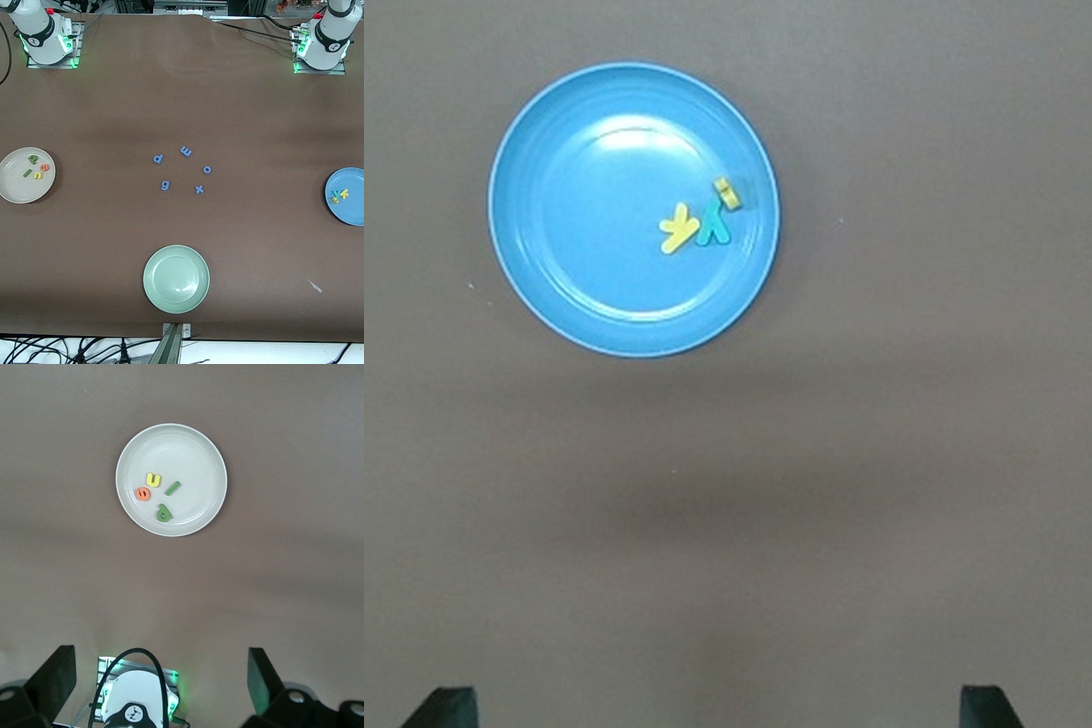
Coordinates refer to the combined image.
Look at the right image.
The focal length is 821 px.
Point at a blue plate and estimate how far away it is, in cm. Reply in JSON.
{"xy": [576, 241], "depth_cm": 58.1}
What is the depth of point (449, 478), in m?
0.631
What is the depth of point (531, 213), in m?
0.572
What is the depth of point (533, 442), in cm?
62.5
